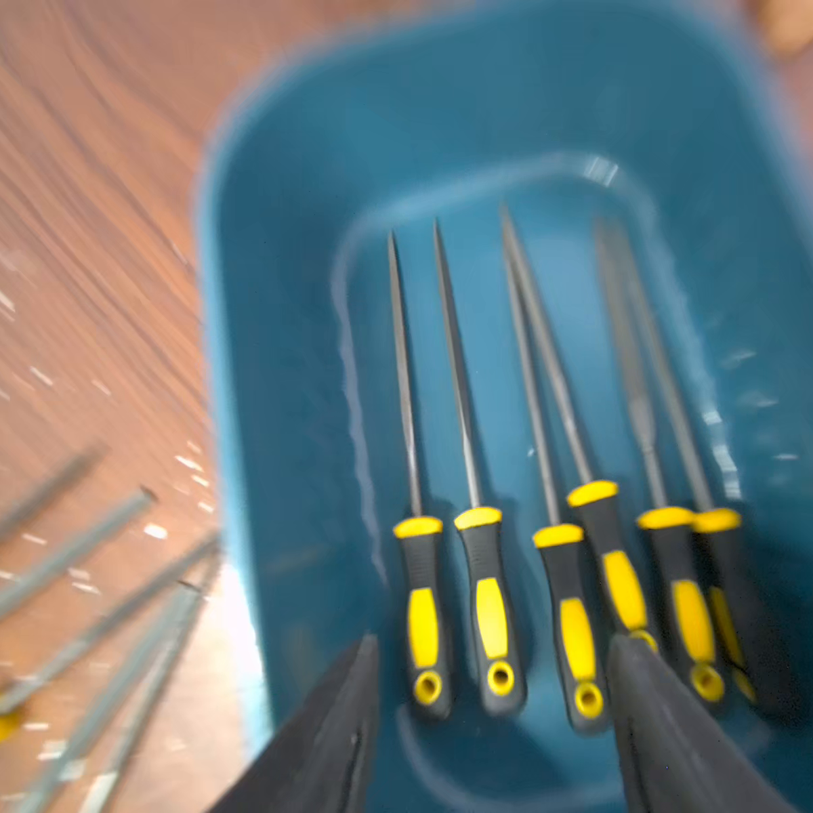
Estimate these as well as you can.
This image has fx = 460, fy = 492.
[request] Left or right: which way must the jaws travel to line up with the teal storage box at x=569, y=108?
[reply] right
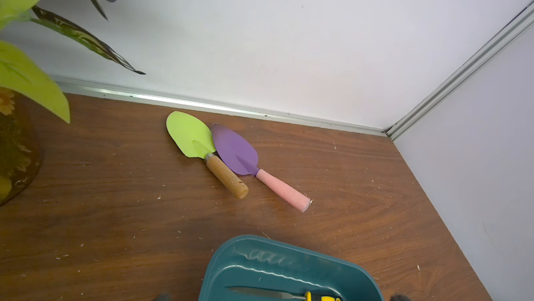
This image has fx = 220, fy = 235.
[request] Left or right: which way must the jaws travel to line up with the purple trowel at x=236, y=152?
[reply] left
